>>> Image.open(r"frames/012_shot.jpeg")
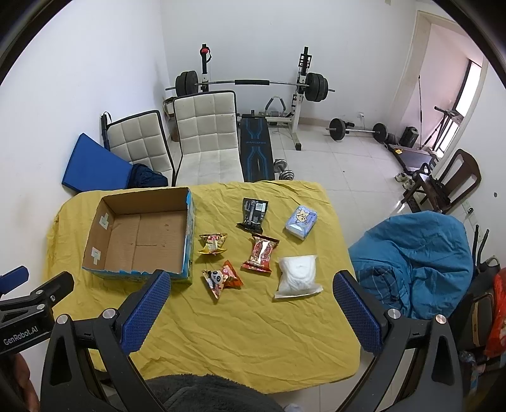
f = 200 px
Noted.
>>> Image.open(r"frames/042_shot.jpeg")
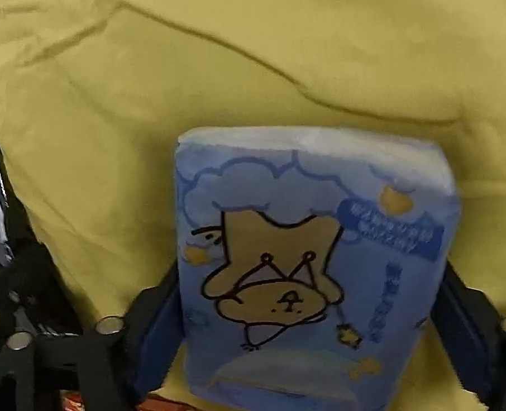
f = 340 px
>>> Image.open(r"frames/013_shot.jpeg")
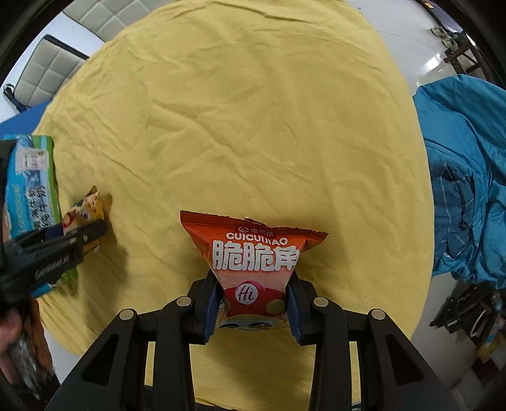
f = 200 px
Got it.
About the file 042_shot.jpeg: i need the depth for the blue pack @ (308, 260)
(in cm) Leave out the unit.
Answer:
8
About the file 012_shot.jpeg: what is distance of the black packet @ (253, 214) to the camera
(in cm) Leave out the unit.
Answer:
62
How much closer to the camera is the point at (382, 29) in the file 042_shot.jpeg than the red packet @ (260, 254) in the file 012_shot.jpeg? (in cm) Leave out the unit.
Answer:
45
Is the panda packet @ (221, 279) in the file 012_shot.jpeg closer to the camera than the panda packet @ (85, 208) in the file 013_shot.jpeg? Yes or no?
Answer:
No.
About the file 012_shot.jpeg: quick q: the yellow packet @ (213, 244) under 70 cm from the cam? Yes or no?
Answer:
Yes.
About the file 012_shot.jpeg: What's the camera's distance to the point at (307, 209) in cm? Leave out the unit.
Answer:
60
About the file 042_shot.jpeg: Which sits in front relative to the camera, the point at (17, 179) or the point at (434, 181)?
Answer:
point at (434, 181)
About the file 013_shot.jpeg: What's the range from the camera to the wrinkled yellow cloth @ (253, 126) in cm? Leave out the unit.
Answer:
13
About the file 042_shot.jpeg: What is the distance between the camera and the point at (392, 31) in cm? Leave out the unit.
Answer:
8
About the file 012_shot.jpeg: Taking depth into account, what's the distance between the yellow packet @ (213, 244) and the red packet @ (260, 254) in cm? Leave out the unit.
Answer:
13
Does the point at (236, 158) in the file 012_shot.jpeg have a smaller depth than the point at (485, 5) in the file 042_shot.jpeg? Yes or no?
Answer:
No.
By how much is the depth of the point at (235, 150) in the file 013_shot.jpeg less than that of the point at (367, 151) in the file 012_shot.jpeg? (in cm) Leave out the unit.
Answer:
199
